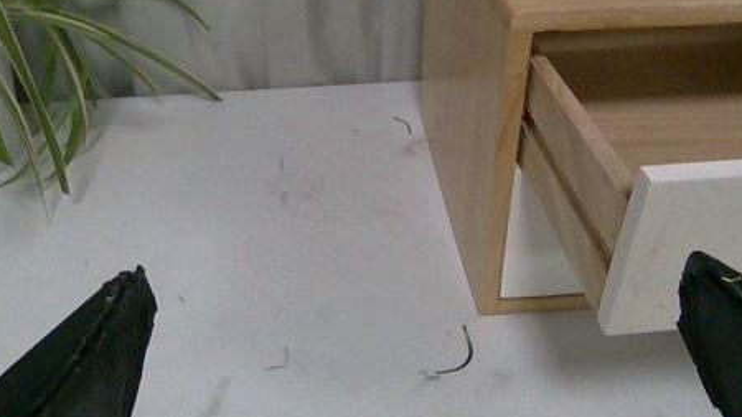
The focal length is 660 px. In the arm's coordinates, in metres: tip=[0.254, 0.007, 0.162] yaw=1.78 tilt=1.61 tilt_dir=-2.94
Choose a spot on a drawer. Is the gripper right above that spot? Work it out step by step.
Drawer: at (732, 228)
Going straight down, the gripper lands: below the image
Gap right in the image ≈ 0.130 m
Gap up in the image ≈ 0.102 m
Image right, in the arm's axes = (cos(yaw), sin(yaw)) = (cos(1.78), sin(1.78)) = (-0.208, 0.978)
Image up, in the arm's axes = (-sin(yaw), cos(yaw)) = (-0.978, -0.208)
Move = gap right × image right + gap up × image up = 0.130 × (-0.208, 0.978) + 0.102 × (-0.978, -0.208) = (-0.127, 0.106) m
Target = tip + move = (0.254, 0.007) + (-0.127, 0.106) = (0.127, 0.113) m
Distance to move = √((-0.127)² + 0.106²) = 0.165 m
Lined up (within 0.02 m)? 0.165 ≥ 0.02, so no
